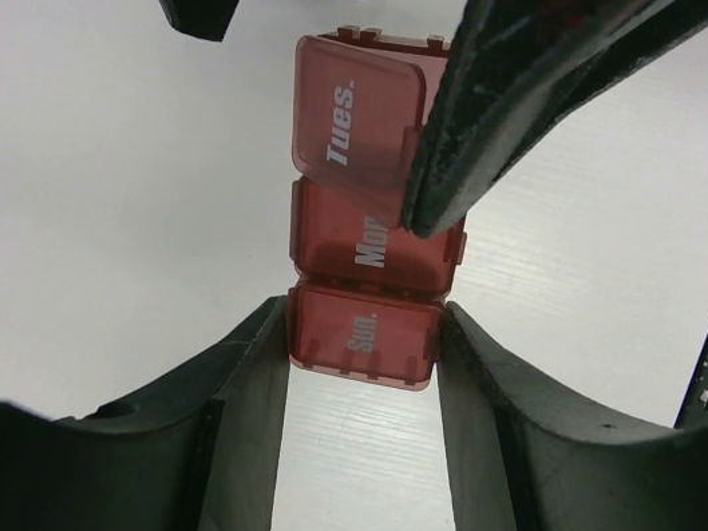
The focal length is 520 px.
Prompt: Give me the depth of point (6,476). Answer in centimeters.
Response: 3.8

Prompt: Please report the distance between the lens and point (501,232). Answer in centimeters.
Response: 32.7

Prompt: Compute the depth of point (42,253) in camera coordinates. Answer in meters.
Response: 0.337

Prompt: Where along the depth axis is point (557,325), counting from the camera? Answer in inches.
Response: 13.3

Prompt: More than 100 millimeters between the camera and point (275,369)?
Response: Yes

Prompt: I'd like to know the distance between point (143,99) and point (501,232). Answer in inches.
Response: 9.3

